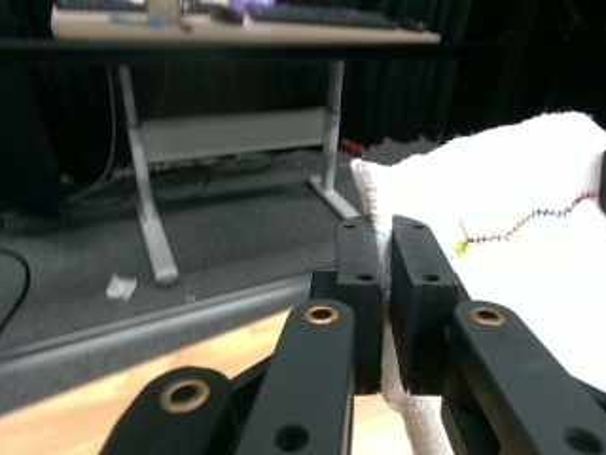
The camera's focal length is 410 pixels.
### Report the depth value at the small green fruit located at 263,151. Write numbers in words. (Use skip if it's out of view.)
skip

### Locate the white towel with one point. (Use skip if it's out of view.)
544,275

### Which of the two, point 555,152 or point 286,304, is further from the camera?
point 286,304

